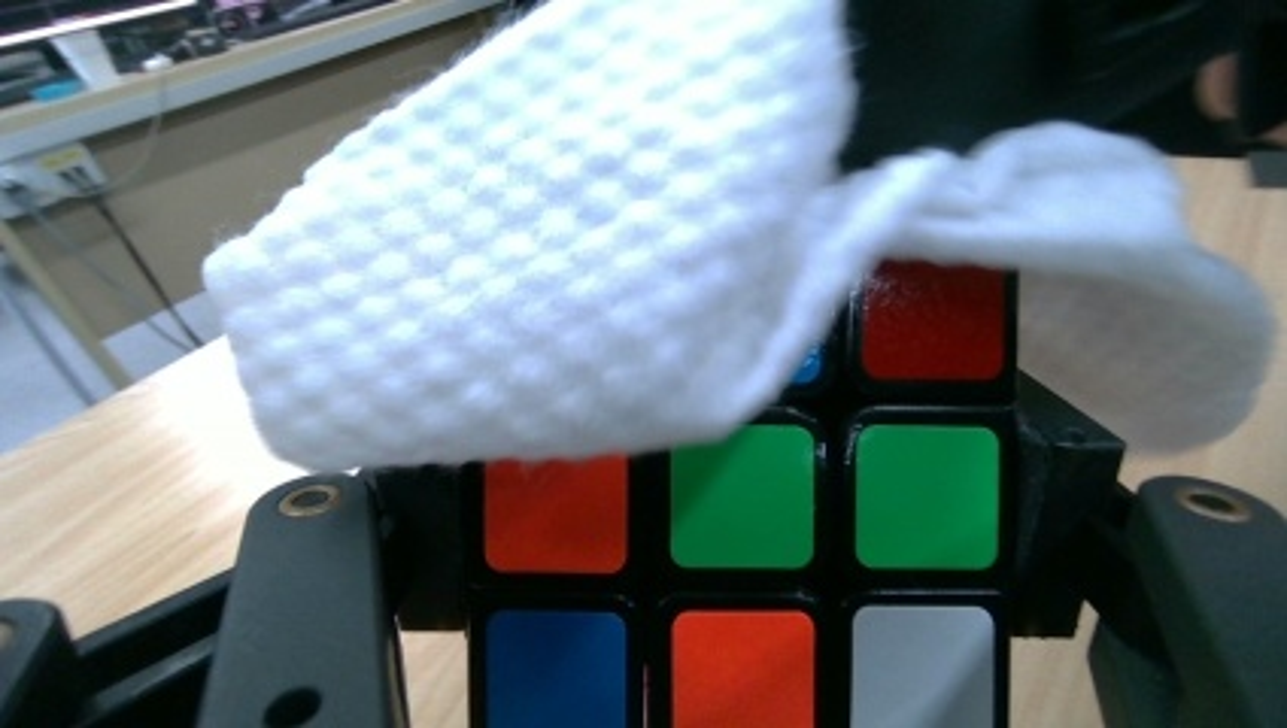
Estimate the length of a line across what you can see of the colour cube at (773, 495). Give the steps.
True size ≈ 6.0 cm
Opposite edges: (465, 495), (1012, 495)
Size in pixels = 1012 - 465 = 547 px
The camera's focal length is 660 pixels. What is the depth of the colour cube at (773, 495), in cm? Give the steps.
Depth = focal length · true size / size in pixels = 660 · 6.0 / 547 = 7.2 cm
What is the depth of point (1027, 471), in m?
0.07
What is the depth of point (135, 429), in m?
0.37
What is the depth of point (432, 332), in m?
0.07
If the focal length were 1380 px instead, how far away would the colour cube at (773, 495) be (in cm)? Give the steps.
Depth = focal length · true size / size in pixels = 1380 · 6.0 / 547 = 15.1 cm
